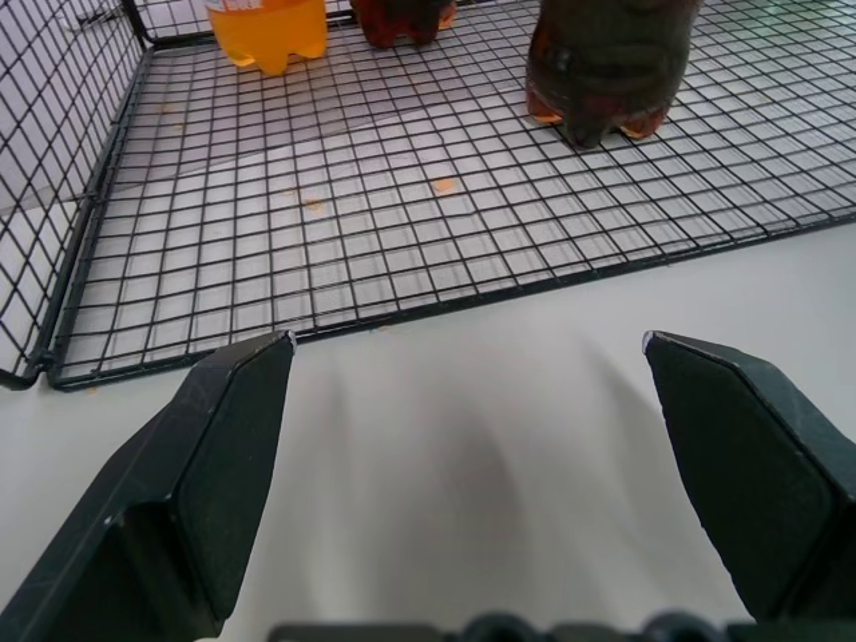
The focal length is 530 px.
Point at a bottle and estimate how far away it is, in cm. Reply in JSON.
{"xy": [607, 59], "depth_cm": 19.0}
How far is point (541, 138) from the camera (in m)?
0.233
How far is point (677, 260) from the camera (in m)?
0.173
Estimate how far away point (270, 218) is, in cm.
20.6
